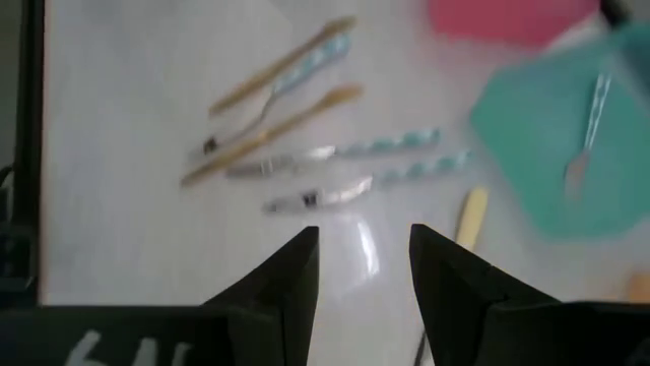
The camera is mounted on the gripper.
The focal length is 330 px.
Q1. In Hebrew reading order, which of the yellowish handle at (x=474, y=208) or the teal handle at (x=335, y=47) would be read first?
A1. The yellowish handle.

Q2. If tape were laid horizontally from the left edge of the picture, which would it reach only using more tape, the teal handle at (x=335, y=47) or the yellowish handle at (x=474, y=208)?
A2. The yellowish handle.

